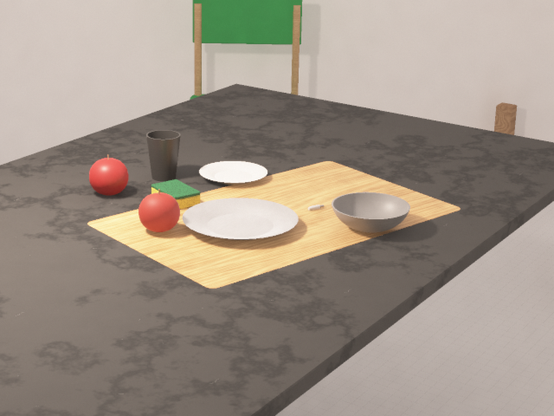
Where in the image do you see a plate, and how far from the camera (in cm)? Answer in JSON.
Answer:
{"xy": [240, 218], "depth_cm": 230.7}

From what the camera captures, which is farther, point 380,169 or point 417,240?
point 380,169

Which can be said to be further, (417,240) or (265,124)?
(265,124)

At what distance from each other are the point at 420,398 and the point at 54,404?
6.182 ft

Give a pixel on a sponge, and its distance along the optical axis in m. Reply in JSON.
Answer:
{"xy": [178, 192], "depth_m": 2.368}

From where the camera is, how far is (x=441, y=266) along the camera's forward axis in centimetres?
211.5

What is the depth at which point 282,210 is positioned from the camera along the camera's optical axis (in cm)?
232.2

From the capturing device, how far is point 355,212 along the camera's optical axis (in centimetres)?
233.1

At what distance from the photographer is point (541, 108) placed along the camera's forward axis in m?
5.015

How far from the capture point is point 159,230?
222.2 cm

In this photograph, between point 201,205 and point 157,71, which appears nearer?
point 201,205

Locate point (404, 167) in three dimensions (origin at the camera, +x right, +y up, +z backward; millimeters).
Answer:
(286, 90, -2643)

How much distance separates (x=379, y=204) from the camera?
234.1 centimetres

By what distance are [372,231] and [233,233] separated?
0.869ft

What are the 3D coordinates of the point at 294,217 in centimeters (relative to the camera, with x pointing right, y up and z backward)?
(3.4, -1.9, -227.7)

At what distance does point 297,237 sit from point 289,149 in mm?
557

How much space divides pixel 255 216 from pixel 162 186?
0.215 meters

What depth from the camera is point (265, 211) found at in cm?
233.1

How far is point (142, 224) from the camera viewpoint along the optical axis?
7.318ft
